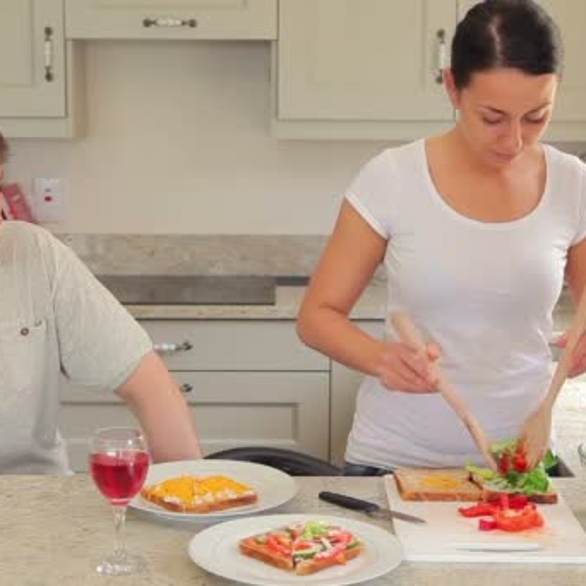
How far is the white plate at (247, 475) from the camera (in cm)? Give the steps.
Endpoints: (132, 500), (297, 483)
True span ~ 22.4 cm
Span in pixels = sqrt((297 - 132)**2 + (500 - 483)**2) = 166 px
Focal length ~ 1390 px
Depth = focal length * true span / span in pixels = 1390 * 22.4 / 166 = 187.6 cm
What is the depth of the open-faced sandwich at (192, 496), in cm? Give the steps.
Endpoints: (141, 493), (256, 493)
True span ~ 14.8 cm
Span in pixels = 256 - 141 = 115 px
Depth = focal length * true span / span in pixels = 1390 * 14.8 / 115 = 178.9 cm
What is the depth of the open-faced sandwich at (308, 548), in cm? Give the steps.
Endpoints: (247, 556), (350, 531)
True span ~ 12.2 cm
Span in pixels = sqrt((350 - 247)**2 + (556 - 531)**2) = 106 px
Depth = focal length * true span / span in pixels = 1390 * 12.2 / 106 = 160.0 cm
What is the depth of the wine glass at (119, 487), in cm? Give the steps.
Endpoints: (120, 426), (120, 574)
True span ~ 16.7 cm
Span in pixels = 574 - 426 = 148 px
Depth = focal length * true span / span in pixels = 1390 * 16.7 / 148 = 156.8 cm
